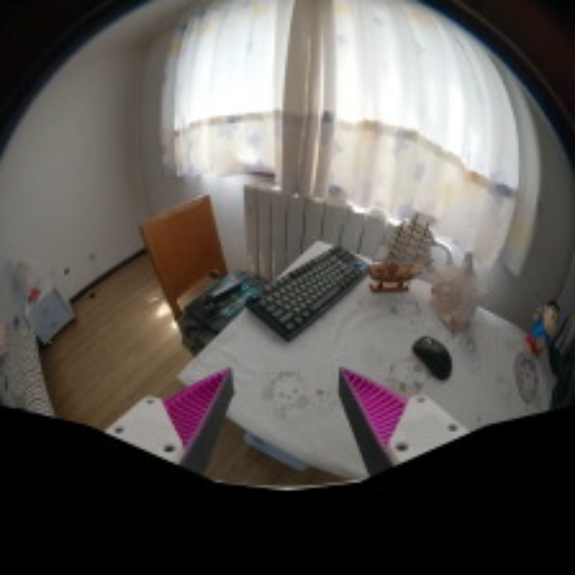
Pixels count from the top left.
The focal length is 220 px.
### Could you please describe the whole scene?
A two-fingered gripper with pink pads is held over a desk with a pale, patterned cover in a bright room. Several objects sit on the desk, including a keyboard, a mouse and a model sailing ship. A wooden-backed chair stands beside it, and sheer curtains hang over the windows behind.

### From the viewpoint of this shot, is the wooden chair at pixel [186, 250] under 2000 mm away?
yes

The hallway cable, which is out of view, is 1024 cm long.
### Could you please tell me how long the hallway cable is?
The hallway cable is 1024 cm long.

### Tell me if the small wooden model at pixel [399, 257] is nearer to the camera than 800 mm.
yes

### Looking at this photo, what's the depth of the pale ornament at pixel [455, 293]?
~482 mm

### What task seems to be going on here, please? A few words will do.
Possibly handling or tidying desk items

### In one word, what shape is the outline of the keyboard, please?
Rectangular

### From where the camera stands, is the black keyboard at pixel [306, 288] or the white table at pixel [322, 360] closer?
the white table

